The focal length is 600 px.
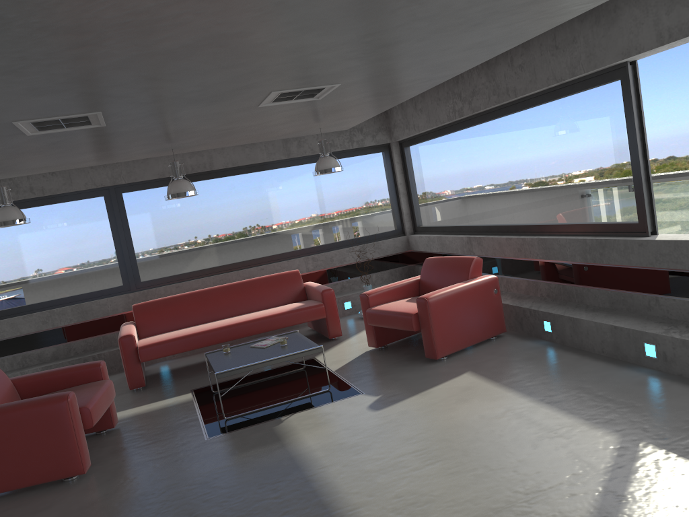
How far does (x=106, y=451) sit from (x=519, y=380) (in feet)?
11.6

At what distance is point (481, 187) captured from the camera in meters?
7.59

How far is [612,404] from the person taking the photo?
4215 mm

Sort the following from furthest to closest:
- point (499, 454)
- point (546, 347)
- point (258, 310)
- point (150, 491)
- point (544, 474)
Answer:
point (258, 310) → point (546, 347) → point (150, 491) → point (499, 454) → point (544, 474)

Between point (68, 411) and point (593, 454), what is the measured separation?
368 centimetres

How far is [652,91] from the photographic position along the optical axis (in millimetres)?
18743

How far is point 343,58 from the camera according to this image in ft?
12.7

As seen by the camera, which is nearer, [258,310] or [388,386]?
[388,386]

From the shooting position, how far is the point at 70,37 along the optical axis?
8.36ft

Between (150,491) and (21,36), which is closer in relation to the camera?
(21,36)

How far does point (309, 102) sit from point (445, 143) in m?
3.35

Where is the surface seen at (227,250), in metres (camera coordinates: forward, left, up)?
(8.79, 1.72, 0.12)

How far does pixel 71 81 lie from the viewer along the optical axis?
3233 mm

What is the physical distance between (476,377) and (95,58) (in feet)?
12.8

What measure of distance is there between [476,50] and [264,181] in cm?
508

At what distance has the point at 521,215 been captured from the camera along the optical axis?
6914 mm

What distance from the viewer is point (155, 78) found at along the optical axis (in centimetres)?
350

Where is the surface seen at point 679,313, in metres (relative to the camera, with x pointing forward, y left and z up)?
(4.87, -2.73, -0.45)

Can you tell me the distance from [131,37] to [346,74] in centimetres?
198

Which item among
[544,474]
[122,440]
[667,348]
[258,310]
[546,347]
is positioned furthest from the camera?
[258,310]

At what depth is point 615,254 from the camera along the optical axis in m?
5.39

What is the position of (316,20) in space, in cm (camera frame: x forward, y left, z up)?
(293, 14, 117)

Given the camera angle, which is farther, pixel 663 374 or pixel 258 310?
pixel 258 310
